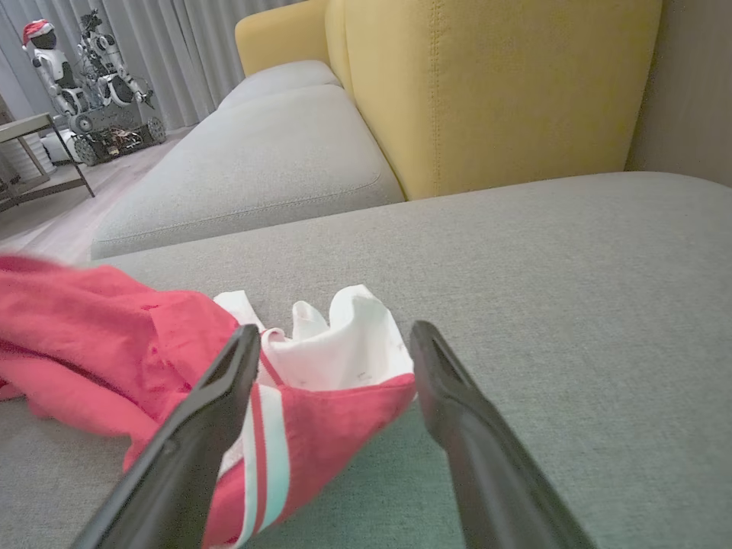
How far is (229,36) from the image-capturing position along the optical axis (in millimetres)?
3188

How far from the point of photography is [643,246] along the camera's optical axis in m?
0.302

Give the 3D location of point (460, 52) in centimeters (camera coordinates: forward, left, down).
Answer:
(48.1, -11.3, -26.6)

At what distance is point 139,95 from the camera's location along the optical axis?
9.520ft

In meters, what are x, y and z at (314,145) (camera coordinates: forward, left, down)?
(0.746, 0.101, -0.251)

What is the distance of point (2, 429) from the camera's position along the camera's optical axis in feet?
0.709

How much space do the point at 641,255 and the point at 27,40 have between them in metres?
4.140

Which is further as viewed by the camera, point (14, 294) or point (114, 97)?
point (114, 97)

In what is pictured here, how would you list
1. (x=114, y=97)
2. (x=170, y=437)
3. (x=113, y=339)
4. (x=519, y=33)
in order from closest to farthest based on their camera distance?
1. (x=170, y=437)
2. (x=113, y=339)
3. (x=519, y=33)
4. (x=114, y=97)

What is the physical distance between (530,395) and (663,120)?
515 mm

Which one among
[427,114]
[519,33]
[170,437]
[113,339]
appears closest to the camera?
[170,437]

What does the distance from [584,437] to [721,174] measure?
1.518 feet

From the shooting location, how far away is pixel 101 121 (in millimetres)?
2814

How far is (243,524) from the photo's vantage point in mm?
128

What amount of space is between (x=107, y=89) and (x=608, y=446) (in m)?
3.766

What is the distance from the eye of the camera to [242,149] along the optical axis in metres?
0.782

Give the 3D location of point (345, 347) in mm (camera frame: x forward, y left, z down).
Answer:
(202, 12, 40)

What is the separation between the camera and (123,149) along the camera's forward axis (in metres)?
2.868

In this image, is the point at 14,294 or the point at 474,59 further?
the point at 474,59

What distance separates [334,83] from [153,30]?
2543 mm

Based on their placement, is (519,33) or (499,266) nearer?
(499,266)

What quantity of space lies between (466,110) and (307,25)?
2.431 metres

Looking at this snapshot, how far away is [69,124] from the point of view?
2.801m
